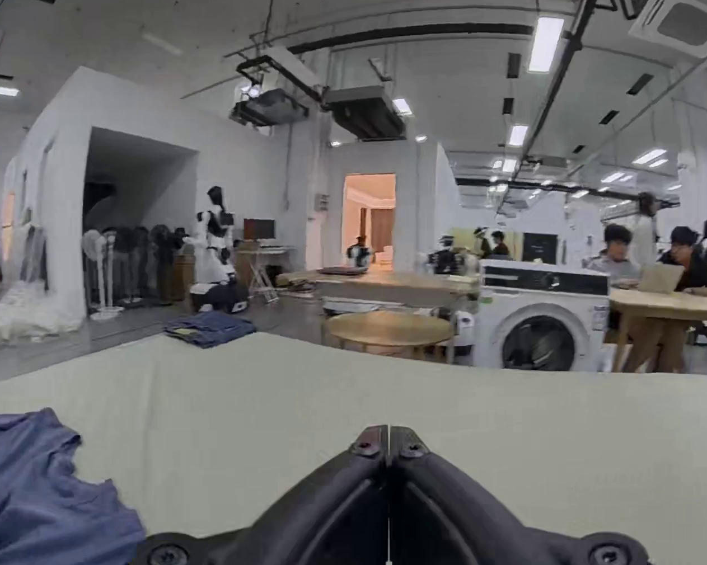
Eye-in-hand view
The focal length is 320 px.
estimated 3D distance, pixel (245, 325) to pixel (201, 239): 9.5 feet
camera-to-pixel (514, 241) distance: 23.2 feet
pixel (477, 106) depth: 24.8 feet
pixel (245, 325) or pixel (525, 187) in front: pixel (245, 325)
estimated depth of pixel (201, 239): 11.6 feet
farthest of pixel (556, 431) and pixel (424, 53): pixel (424, 53)
